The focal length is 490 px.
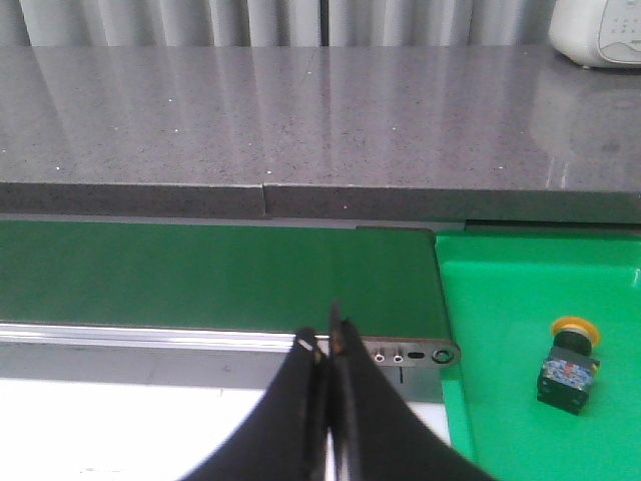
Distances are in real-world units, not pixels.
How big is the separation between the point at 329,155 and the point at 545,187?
240 millimetres

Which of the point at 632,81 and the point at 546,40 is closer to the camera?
the point at 632,81

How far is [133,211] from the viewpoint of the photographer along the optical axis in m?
0.564

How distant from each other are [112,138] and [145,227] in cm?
21.1

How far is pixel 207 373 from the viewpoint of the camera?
44.3 cm

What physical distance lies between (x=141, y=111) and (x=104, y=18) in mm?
507

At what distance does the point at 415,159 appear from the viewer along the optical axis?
1.900 feet

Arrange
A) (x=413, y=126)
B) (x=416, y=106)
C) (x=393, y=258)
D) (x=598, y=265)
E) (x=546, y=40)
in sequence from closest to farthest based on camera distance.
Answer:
1. (x=393, y=258)
2. (x=598, y=265)
3. (x=413, y=126)
4. (x=416, y=106)
5. (x=546, y=40)

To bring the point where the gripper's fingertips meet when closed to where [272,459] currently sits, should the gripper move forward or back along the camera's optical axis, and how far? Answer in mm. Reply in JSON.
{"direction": "back", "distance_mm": 51}

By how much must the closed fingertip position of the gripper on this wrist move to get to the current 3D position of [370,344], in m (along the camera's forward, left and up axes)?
(0.260, -0.037, -0.056)

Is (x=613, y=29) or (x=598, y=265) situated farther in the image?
(x=613, y=29)

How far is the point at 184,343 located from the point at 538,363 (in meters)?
0.306

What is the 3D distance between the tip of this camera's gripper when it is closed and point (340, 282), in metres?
0.319

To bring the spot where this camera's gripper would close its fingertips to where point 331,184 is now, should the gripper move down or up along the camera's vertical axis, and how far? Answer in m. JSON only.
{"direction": "up", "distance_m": 0.080}

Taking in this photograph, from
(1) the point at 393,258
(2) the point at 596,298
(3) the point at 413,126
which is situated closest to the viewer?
(1) the point at 393,258

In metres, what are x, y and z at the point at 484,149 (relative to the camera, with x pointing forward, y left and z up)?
(0.596, -0.201, 0.095)

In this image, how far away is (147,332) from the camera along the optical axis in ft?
1.293

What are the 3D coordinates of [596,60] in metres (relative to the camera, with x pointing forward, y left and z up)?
(0.815, -0.457, 0.276)

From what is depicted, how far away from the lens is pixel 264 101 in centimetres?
77.2

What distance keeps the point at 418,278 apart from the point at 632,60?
0.631 m

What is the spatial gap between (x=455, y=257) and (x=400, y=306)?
0.178m

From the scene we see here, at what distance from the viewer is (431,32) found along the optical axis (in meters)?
1.045

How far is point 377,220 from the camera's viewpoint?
548 millimetres

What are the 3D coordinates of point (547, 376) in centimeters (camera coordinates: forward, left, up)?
(38.8, -17.9, -11.5)

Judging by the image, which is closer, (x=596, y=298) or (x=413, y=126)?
(x=596, y=298)

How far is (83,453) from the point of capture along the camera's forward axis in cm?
38.0

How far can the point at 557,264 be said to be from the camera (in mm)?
549
